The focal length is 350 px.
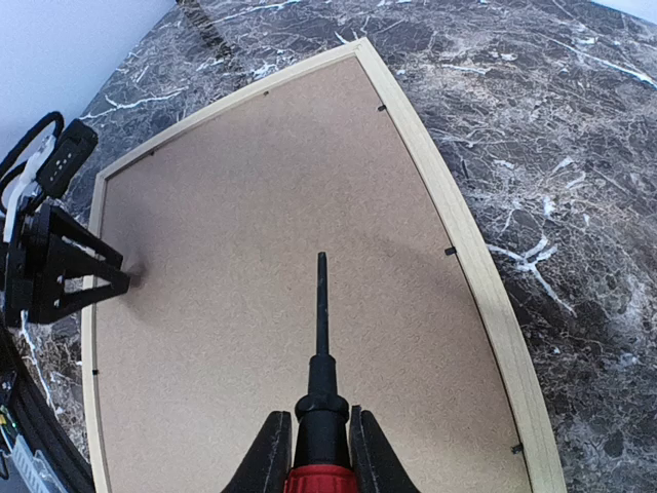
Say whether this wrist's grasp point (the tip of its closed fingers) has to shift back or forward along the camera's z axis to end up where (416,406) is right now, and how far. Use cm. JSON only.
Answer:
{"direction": "forward", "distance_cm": 8.9}

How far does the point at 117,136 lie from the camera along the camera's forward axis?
0.424 m

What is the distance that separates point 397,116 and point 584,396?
239 millimetres

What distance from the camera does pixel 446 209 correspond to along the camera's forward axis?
0.215 metres

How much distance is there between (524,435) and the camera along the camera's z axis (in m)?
0.151

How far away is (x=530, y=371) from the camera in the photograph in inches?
6.38

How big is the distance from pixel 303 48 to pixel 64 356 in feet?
1.446

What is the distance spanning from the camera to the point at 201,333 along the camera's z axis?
0.240 metres

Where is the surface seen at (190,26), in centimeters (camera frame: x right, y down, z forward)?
(-22.2, -38.0, 49.6)

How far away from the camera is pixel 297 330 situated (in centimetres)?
22.0

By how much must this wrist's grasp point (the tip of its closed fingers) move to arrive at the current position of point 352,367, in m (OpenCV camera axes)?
(0.020, 0.020, 0.108)

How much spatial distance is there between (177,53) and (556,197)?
0.537 metres

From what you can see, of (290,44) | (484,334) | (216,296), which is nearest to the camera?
(484,334)

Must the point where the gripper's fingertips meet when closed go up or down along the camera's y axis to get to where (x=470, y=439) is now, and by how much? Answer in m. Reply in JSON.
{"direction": "down", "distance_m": 0.056}

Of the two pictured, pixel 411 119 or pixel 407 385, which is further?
pixel 411 119

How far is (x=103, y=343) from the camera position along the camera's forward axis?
0.274 meters

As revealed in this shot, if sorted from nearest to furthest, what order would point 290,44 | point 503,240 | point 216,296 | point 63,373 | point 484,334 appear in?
point 484,334, point 503,240, point 216,296, point 63,373, point 290,44

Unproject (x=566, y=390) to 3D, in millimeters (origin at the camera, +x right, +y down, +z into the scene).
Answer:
(151, 88, 166)

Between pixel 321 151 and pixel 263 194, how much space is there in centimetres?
5.6

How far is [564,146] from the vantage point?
22.2cm

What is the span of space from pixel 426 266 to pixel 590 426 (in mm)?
152

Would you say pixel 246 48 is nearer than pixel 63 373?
No

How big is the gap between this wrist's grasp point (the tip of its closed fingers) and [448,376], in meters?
0.117

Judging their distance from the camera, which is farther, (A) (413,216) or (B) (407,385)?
(A) (413,216)

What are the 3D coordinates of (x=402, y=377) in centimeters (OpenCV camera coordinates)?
(4.8, 7.5, 19.0)

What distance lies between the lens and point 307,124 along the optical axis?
11.09 inches

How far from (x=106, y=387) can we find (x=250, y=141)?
10.06 inches
